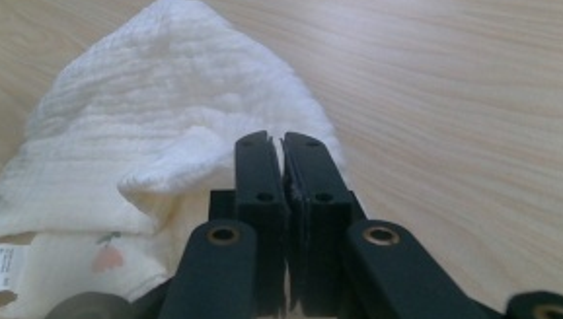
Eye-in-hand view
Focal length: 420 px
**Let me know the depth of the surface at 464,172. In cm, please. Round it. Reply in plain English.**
The surface at 464,172 has a depth from the camera of 21 centimeters.

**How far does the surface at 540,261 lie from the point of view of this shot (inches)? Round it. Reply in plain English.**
Looking through the camera, the surface at 540,261 is about 7 inches away.

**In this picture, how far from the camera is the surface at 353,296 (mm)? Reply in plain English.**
In camera coordinates, the surface at 353,296 has a depth of 76 millimeters.

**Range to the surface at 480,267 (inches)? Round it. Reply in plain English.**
The depth of the surface at 480,267 is 7 inches.

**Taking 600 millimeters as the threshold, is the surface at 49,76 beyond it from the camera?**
No.

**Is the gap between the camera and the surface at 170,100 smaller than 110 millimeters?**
No.

